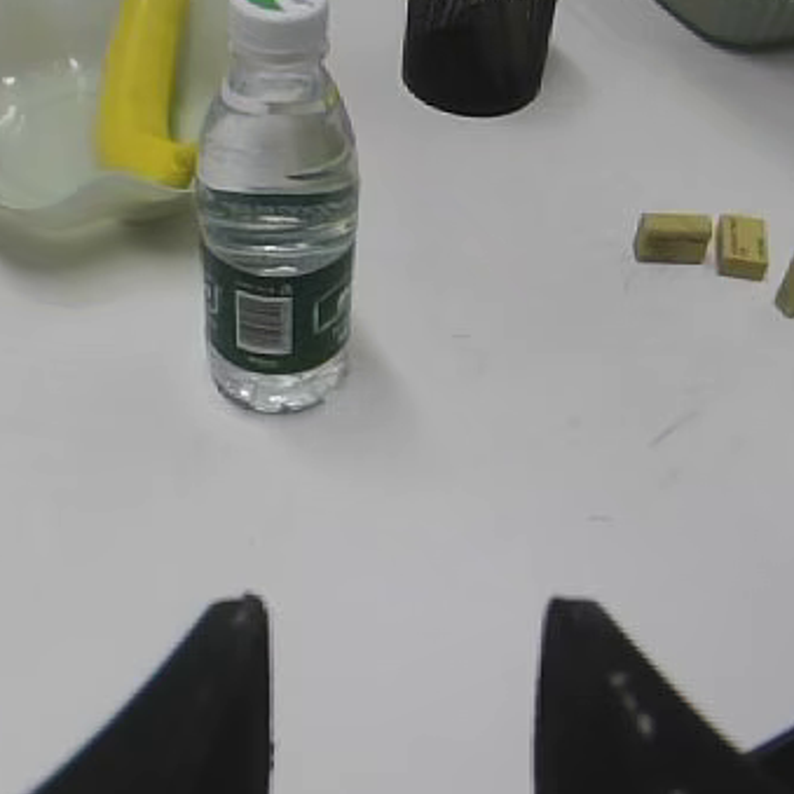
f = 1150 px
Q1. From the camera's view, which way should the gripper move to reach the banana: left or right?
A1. left

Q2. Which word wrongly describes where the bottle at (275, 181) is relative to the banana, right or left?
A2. left

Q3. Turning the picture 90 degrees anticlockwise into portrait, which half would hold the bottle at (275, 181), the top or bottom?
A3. bottom

